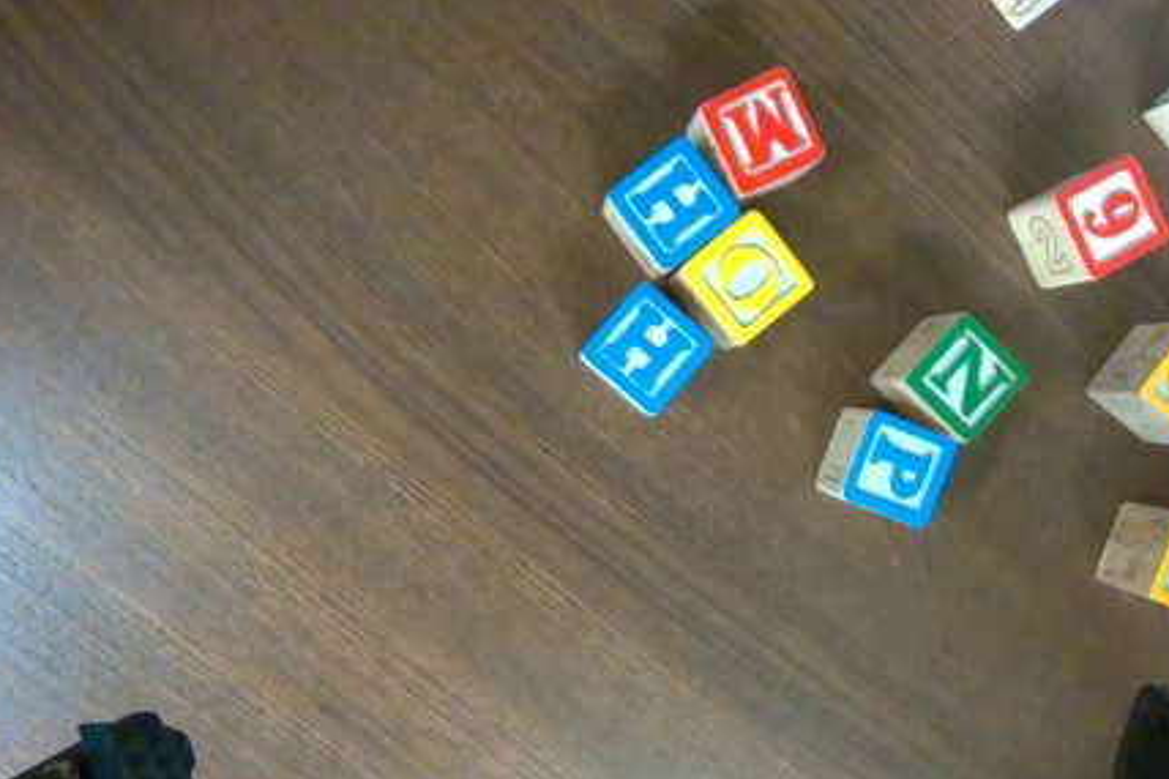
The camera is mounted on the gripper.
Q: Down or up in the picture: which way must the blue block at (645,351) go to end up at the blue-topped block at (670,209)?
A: Up.
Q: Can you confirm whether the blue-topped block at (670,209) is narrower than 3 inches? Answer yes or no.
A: Yes.
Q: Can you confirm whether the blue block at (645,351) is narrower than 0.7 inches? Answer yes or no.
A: No.
